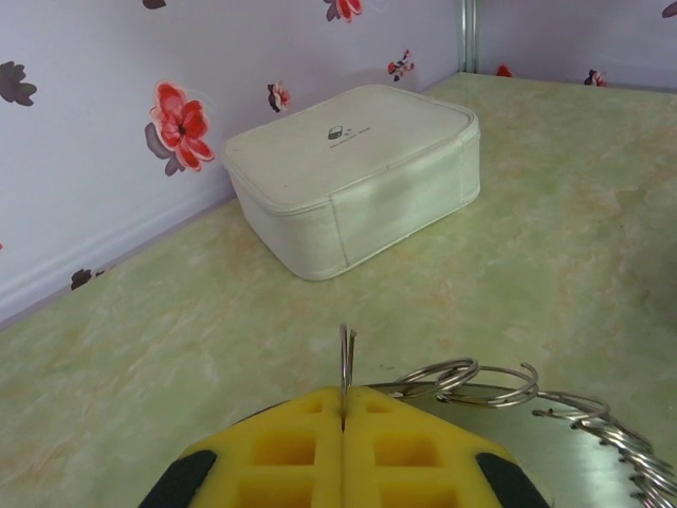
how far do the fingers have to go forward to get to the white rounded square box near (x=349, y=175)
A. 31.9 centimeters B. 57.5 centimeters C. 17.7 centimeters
A
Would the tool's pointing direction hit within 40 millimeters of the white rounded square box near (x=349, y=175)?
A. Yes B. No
B
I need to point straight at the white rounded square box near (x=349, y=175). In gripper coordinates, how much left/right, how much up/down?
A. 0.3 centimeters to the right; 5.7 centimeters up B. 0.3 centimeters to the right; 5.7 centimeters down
B
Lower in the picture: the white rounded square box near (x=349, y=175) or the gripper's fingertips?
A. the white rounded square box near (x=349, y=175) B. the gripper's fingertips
B
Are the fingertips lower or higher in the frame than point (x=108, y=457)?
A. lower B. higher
B
